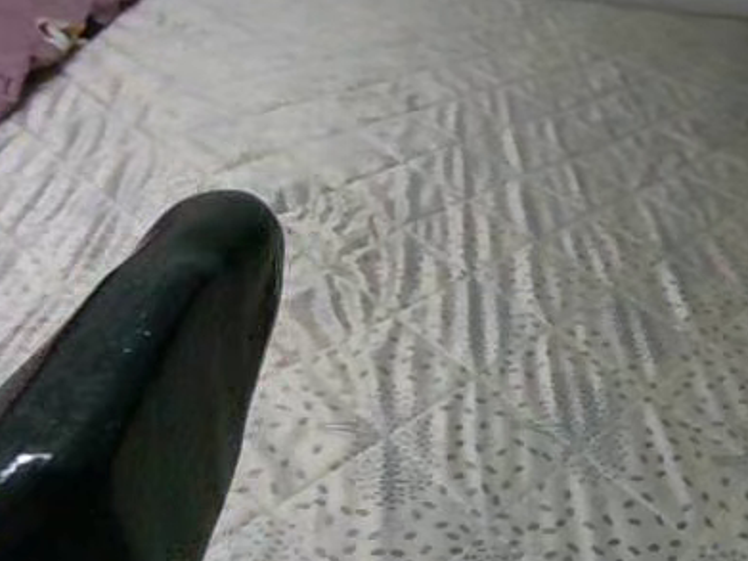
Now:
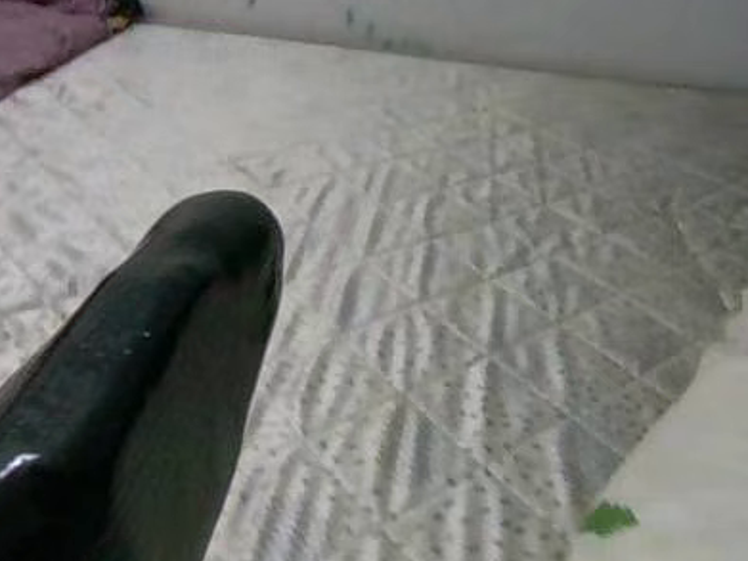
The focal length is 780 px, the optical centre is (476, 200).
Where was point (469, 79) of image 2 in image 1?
[534, 9]
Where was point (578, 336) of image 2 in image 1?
[730, 240]
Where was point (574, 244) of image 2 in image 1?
[693, 161]
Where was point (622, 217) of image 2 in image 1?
[722, 137]
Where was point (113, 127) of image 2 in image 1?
[231, 54]
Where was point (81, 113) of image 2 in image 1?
[191, 41]
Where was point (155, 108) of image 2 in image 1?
[261, 35]
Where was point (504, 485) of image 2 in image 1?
[724, 361]
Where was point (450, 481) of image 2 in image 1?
[682, 359]
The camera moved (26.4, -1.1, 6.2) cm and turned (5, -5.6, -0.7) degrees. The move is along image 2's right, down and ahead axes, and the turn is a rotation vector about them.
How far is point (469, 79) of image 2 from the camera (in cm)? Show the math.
Same point in image 1: (534, 9)
Lens distortion: small
Corrected for the turn = (534, 9) rotated by (-5, 5.6, 0.7) degrees = (612, 79)
Shift in x = 612 - 469 = 143 px
Pixels from centre = 612 - 476 = 136 px
Depth = (focal length * move right - pixels from centre * move ahead) / shift = (780 * 26.4 - 136 * 6.2) / 143 = (20592 - 843.2) / 143 = 19748.8 / 143 = 138.1 cm
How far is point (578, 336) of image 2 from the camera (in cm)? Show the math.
Same point in image 1: (730, 240)
Lens distortion: small
Corrected for the turn = (730, 240) rotated by (-5, 5.6, 0.7) degrees = (819, 315)
Shift in x = 819 - 578 = 241 px
Pixels from centre = 819 - 476 = 343 px
Depth = (focal length * move right - pixels from centre * move ahead) / shift = (780 * 26.4 - 343 * 6.2) / 241 = (20592 - 2126.6) / 241 = 18465.4 / 241 = 76.6 cm
